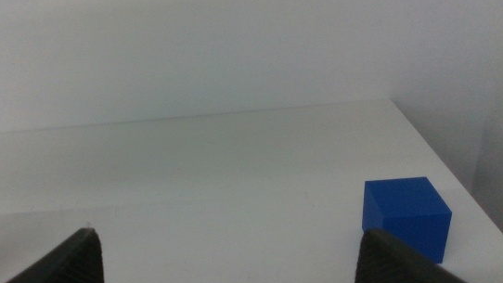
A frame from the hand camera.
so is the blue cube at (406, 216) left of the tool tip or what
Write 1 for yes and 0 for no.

0

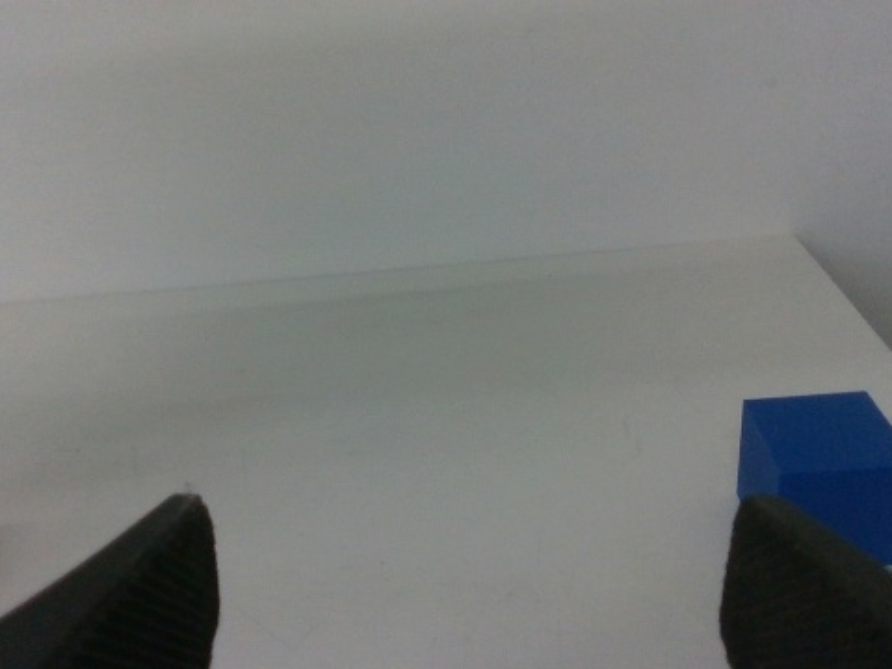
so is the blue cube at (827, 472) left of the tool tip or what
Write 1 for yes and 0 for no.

0

